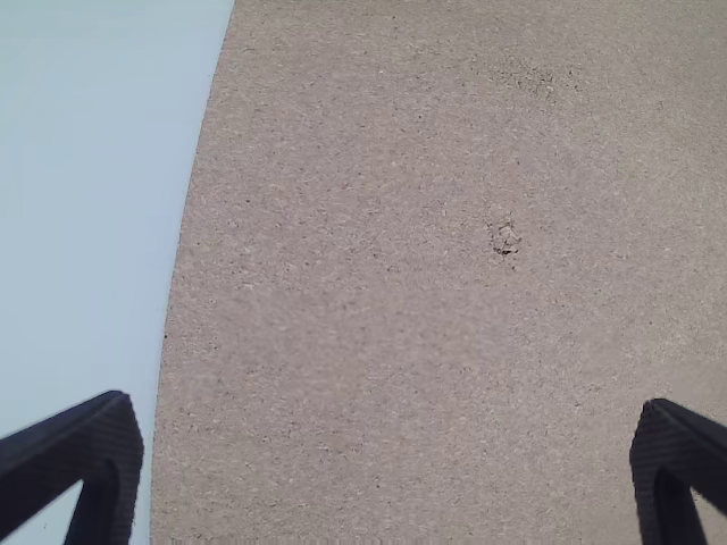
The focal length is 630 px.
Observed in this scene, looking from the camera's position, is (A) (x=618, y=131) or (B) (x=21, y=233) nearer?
(B) (x=21, y=233)

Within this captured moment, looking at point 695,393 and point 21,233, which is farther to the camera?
point 695,393

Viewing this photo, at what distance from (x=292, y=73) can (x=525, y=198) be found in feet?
0.340

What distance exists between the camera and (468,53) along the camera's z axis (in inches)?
9.49

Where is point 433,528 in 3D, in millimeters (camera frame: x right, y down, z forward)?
(16, 93, 221)

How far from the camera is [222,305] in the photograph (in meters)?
0.220

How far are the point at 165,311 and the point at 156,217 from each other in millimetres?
36

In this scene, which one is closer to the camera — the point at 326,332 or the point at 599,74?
the point at 326,332

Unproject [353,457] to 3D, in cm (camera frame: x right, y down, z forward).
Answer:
(-1.4, 6.3, 22.0)

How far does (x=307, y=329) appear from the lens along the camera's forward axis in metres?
0.223

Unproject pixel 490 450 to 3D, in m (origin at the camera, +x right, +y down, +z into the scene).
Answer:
(0.037, 0.063, 0.227)

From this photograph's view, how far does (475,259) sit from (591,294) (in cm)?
5.0

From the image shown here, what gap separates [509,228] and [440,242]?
2.8 cm

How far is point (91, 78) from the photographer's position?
8.73 inches

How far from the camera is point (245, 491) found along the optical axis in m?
0.214

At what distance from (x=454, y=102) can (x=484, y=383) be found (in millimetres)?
109

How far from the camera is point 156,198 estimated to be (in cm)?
22.1

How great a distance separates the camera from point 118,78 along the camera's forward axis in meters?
0.223

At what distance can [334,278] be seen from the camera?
226 millimetres

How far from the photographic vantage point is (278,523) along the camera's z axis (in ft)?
0.701

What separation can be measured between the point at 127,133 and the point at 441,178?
125 mm
